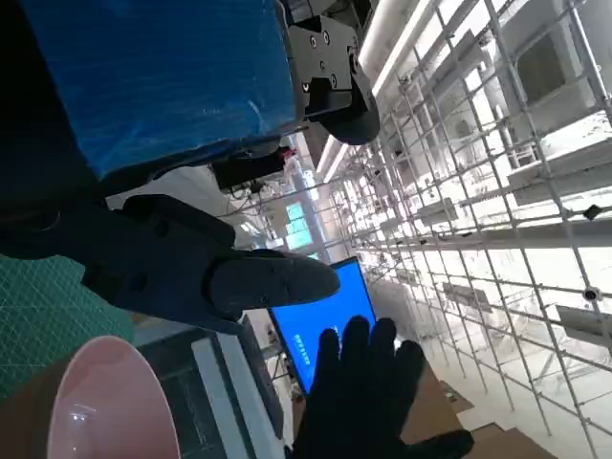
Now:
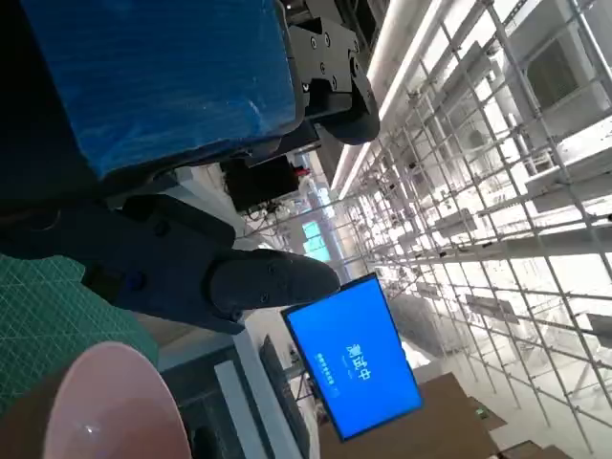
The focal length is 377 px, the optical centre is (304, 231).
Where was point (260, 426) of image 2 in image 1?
[235, 404]
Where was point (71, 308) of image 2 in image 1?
[40, 280]
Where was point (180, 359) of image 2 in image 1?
[156, 335]
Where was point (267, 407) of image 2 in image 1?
[243, 386]
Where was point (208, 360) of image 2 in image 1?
[186, 337]
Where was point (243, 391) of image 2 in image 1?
[219, 369]
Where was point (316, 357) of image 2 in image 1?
[294, 338]
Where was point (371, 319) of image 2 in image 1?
[350, 303]
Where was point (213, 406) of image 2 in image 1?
[189, 383]
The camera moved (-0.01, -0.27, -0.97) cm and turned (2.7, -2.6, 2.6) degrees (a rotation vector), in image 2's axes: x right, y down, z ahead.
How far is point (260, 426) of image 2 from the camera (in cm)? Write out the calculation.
In image 1: (235, 404)
Lens distortion: small
Corrected for the turn = (235, 404) rotated by (-2.7, 2.6, -2.6) degrees = (260, 427)
Parallax in y = 427 - 426 = 1 px, too small to triangulate
Depth by eye ≈ 109.6 cm
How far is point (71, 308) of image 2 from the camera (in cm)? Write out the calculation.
In image 1: (40, 280)
Lens distortion: small
Corrected for the turn = (40, 280) rotated by (-2.7, 2.6, -2.6) degrees = (66, 308)
Parallax in x = 66 - 71 = -5 px, too small to triangulate
Depth by eye ≈ 41.5 cm
